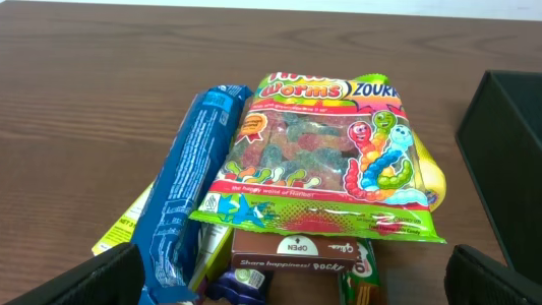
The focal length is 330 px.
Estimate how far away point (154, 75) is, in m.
0.42
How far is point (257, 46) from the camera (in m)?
0.48
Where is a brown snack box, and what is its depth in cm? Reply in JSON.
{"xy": [263, 251], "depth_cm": 19.1}
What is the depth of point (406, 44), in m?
0.49
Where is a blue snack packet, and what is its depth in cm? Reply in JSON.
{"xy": [166, 232], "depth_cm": 18.4}
